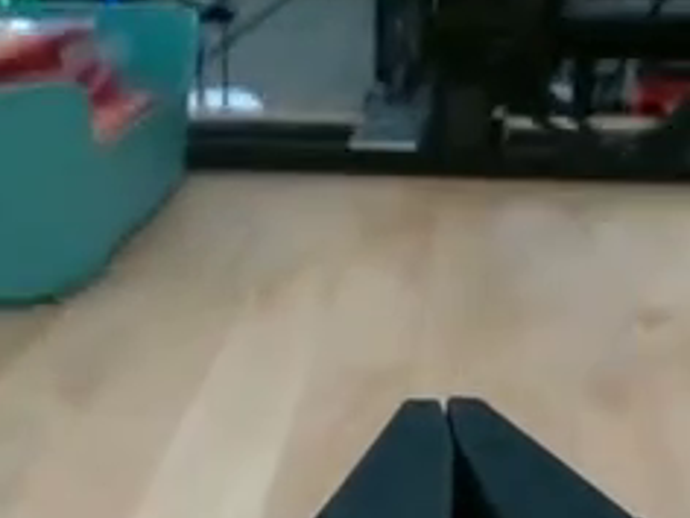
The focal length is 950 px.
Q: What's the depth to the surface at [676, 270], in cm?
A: 53.6 cm.
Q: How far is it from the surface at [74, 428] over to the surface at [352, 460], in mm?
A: 120 mm.
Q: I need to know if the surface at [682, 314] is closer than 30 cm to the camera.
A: No.
